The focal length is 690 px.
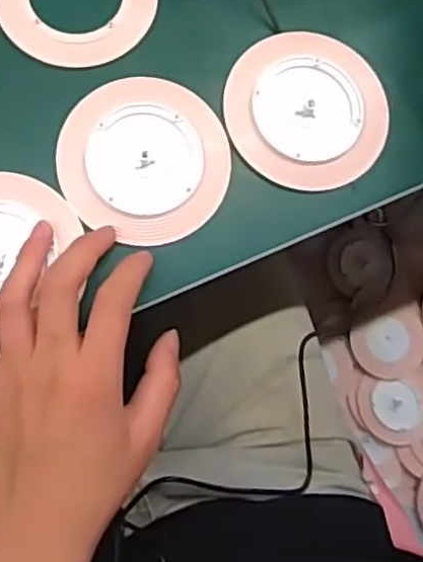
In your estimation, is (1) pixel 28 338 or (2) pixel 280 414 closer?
(1) pixel 28 338

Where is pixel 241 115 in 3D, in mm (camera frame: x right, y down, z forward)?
(19, -101, 412)

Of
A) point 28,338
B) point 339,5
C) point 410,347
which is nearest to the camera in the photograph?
point 28,338

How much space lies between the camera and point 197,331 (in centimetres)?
66.5

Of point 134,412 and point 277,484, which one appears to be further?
point 277,484

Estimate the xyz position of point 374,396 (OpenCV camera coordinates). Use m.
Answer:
(0.211, 0.146, 0.967)

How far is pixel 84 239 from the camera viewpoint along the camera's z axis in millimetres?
374

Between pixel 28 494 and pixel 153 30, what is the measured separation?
271 millimetres

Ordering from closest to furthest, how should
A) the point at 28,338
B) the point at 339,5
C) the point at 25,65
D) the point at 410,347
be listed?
the point at 28,338
the point at 25,65
the point at 339,5
the point at 410,347

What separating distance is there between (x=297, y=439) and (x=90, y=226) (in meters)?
0.268

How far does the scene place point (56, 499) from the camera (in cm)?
35.0

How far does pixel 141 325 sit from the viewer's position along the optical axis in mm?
656

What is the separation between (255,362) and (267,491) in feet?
0.312

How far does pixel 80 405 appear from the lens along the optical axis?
0.351 metres

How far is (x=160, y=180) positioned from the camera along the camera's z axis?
0.399 m

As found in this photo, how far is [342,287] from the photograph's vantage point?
3.171 feet

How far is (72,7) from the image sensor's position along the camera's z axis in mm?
402

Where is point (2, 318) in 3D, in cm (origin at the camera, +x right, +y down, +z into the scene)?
(-10.8, 1.9, 35.3)

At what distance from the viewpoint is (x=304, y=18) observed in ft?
1.465

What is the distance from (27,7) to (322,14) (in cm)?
19.5

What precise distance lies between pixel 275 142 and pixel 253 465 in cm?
27.1

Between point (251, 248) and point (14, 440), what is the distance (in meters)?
0.166

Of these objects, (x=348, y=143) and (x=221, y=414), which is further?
(x=221, y=414)
